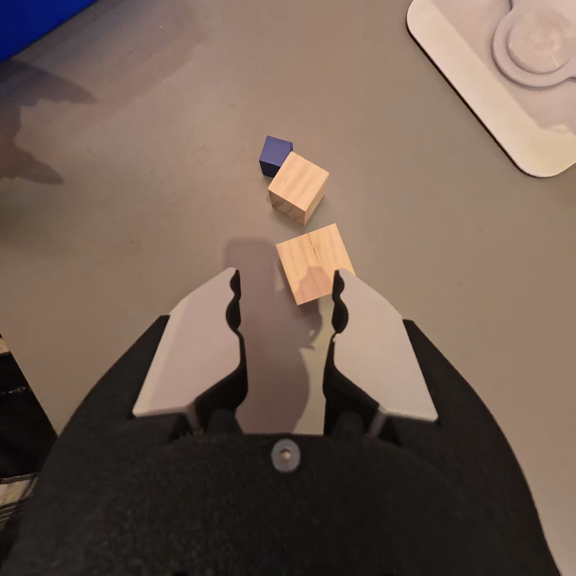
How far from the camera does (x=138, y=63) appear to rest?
259 mm

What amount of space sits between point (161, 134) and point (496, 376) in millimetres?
408

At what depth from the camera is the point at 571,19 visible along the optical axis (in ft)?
0.770

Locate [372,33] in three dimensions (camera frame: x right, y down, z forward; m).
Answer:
(0.087, -0.264, 0.250)

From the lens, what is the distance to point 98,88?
10.20 inches

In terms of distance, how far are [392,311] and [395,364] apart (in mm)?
28

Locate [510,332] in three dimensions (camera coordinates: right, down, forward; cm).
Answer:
(20.9, 4.2, 22.7)

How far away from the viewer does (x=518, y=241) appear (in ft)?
0.760

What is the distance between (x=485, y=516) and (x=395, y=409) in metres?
0.022

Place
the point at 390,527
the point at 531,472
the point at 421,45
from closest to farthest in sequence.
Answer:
the point at 390,527, the point at 531,472, the point at 421,45

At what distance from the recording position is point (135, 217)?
249 mm

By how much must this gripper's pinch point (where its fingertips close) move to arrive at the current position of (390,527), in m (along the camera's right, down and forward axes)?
(0.017, 0.049, -0.103)

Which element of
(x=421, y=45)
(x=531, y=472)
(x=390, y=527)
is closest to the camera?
(x=390, y=527)

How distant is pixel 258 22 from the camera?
10.09 inches

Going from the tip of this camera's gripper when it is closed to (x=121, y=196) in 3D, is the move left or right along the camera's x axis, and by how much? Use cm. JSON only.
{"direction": "left", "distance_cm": 17.3}

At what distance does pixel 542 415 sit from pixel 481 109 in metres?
0.295

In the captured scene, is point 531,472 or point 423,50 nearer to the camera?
point 531,472

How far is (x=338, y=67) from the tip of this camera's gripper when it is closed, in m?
0.249

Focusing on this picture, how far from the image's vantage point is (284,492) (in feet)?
0.144

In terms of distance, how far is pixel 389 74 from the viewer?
0.811 ft

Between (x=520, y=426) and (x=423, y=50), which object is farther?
(x=423, y=50)

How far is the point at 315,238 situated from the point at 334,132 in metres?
0.135

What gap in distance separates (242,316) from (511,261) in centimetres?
26.4

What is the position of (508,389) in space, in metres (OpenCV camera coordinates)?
(0.204, 0.094, 0.224)

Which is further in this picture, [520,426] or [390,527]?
[520,426]

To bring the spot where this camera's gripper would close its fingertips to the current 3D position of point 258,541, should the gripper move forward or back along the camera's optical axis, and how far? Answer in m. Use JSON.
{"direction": "back", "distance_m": 0.105}

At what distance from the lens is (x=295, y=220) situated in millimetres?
242
